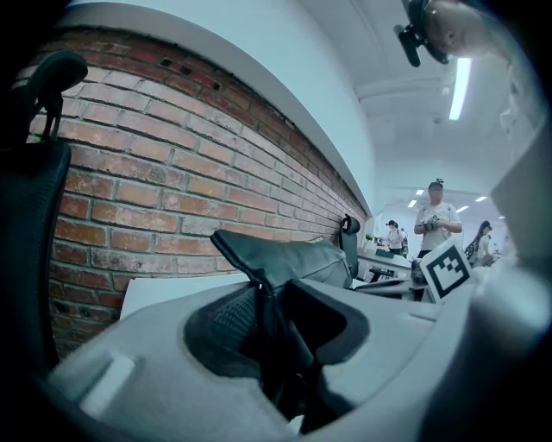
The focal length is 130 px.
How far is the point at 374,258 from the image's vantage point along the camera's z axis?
1.240m

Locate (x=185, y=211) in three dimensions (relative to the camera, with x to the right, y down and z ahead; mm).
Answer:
(-248, -21, 315)

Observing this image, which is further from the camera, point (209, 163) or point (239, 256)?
point (209, 163)

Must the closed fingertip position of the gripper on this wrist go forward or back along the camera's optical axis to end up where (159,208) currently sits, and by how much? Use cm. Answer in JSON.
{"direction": "forward", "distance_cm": 15.7}

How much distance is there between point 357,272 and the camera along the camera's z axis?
1168mm

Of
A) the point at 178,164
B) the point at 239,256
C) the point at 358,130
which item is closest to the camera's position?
the point at 239,256

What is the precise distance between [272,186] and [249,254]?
46.3 centimetres

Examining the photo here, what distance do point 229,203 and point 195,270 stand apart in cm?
23.8

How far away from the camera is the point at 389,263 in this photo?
1077 mm

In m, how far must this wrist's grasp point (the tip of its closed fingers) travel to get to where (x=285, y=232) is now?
0.509

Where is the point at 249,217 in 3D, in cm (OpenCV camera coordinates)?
(-9.4, -0.6, 46.7)

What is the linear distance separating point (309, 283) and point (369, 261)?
1.561 metres

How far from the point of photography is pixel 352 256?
3.539 feet

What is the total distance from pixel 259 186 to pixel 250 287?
43.1cm

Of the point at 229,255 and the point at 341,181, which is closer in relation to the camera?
the point at 229,255

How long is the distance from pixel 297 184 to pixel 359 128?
1.224 meters

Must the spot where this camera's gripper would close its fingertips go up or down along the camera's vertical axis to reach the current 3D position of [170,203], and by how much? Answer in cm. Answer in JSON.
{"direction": "up", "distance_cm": 9.6}

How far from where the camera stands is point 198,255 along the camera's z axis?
35.1 cm

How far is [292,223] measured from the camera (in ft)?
2.135

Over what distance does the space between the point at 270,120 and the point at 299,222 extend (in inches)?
20.10

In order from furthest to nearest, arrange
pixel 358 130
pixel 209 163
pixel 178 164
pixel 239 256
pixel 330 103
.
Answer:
pixel 358 130, pixel 330 103, pixel 209 163, pixel 178 164, pixel 239 256

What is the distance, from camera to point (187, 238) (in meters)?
0.325

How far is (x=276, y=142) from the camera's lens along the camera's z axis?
0.511 meters

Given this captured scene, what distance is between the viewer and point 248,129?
41.4cm

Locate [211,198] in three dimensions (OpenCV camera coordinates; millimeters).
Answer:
(-191, -61, 364)

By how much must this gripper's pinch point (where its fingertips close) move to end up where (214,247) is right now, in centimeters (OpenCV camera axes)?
(-20.1, 3.5, 27.4)

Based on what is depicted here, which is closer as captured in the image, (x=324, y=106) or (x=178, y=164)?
(x=178, y=164)
